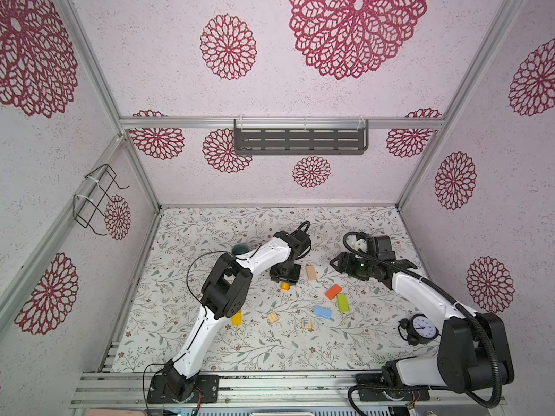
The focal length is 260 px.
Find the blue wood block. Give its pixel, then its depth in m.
(319, 311), 0.904 m
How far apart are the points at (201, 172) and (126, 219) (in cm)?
36.4
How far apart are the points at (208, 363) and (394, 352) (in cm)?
58.7
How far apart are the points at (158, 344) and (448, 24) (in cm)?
130.7
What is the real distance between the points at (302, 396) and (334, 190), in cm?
85.4
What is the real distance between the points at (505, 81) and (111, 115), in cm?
123.5
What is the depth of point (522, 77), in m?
0.686
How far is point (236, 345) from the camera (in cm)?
83.4
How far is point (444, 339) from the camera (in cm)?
45.5
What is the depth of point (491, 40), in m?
0.753
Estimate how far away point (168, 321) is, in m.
0.887
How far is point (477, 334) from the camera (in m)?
0.475
